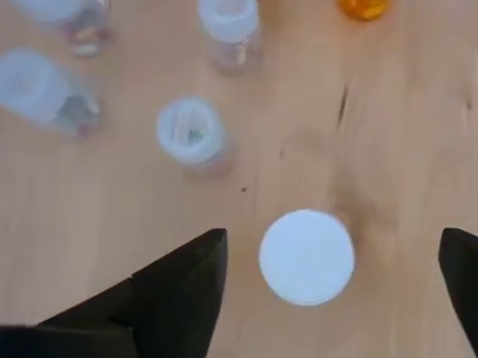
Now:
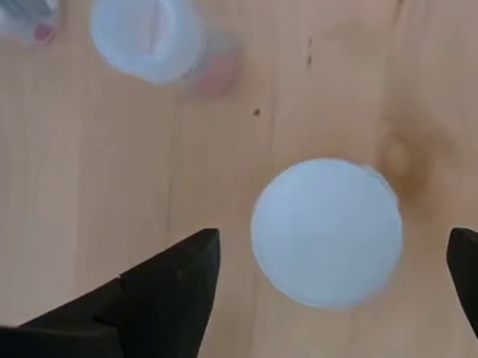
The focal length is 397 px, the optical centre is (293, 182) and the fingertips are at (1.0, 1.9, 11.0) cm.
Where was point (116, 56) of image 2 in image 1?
[171, 146]
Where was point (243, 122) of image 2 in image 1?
[234, 196]
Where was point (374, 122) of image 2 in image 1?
[325, 197]
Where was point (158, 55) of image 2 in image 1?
[196, 146]
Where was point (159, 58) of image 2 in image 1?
[197, 148]
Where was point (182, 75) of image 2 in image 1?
[206, 160]
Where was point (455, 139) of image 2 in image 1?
[379, 208]
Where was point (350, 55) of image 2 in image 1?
[308, 152]
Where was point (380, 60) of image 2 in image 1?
[328, 156]
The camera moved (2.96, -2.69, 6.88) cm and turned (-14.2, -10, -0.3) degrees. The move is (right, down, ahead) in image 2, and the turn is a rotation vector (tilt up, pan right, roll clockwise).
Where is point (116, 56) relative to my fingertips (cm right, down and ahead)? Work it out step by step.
In image 1: (171, 146)
Lens distortion: small
With the camera's turn undone = (171, 146) rotated by (14.2, 10, 0.3) degrees = (240, 45)
Parallax in x = 240 - 116 = 124 px
Pixels from centre = 240 - 293 = -53 px
Depth = (focal length * move right - pixels from centre * move ahead) / parallax = (397 * 2.96 - (-53) * 6.88) / 124 = (1175.12 - (-364.64)) / 124 = 1539.76 / 124 = 12.4 cm
Right of the camera = (x - centre x) * depth / focal length = (116 - 293) * 12.4 / 397 = -5.5 cm
Down from the camera = (y - centre y) * depth / focal length = (56 - 182) * 12.4 / 397 = -3.9 cm
Offset = (right, down, depth) - fingertips = (-5.5, -3.9, 12.4) - (1.0, 1.9, 11.0) = (-6.5, -5.8, 1.4) cm
If I closed now, would that point be between the fingertips? no
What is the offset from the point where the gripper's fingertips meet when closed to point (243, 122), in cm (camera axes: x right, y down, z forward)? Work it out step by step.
In image 1: (234, 196)
Lens distortion: small
With the camera's turn undone = (234, 196) rotated by (14.2, 10, 0.3) degrees = (304, 96)
Parallax in x = 304 - 243 = 61 px
Pixels from centre = 304 - 293 = 11 px
Depth = (focal length * move right - pixels from centre * move ahead) / parallax = (397 * 2.96 - 11 * 6.88) / 61 = (1175.12 - 75.68) / 61 = 1099.44 / 61 = 18.0 cm
Right of the camera = (x - centre x) * depth / focal length = (243 - 293) * 18.0 / 397 = -2.3 cm
Down from the camera = (y - centre y) * depth / focal length = (122 - 182) * 18.0 / 397 = -2.7 cm
Offset = (right, down, depth) - fingertips = (-2.3, -2.7, 18.0) - (1.0, 1.9, 11.0) = (-3.3, -4.6, 7.0) cm
If I closed now, would that point be between the fingertips? no
